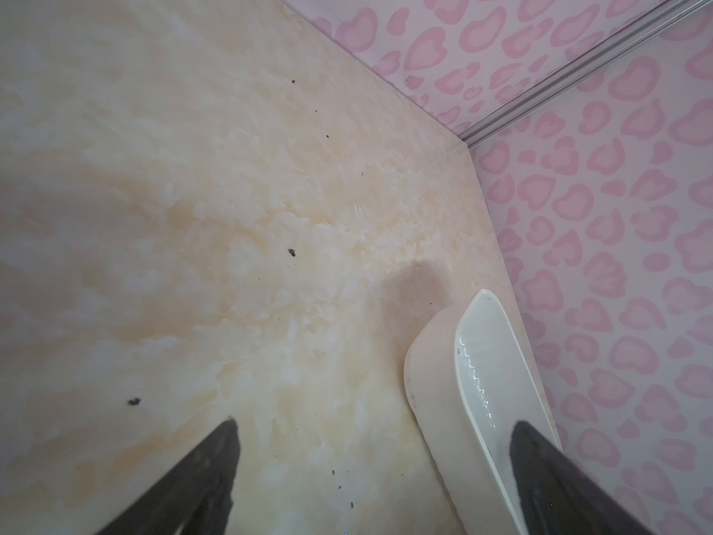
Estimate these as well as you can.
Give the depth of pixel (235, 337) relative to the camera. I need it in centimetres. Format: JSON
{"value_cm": 18.3}
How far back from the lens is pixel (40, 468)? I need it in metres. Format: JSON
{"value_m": 0.119}
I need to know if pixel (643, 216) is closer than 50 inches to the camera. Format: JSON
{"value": true}
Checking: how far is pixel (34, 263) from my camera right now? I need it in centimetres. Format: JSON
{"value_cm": 13.4}
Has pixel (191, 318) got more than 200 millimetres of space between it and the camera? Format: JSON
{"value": false}
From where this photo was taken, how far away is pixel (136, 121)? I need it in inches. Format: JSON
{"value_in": 7.1}
